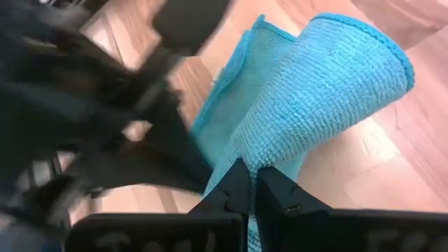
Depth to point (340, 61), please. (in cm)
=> Point (340, 61) sits about 9.3 centimetres away.
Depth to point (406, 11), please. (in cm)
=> Point (406, 11) sits about 16.6 centimetres away.
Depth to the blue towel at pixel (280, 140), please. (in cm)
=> The blue towel at pixel (280, 140) sits about 9.5 centimetres away.
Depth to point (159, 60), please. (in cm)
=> Point (159, 60) sits about 11.7 centimetres away.
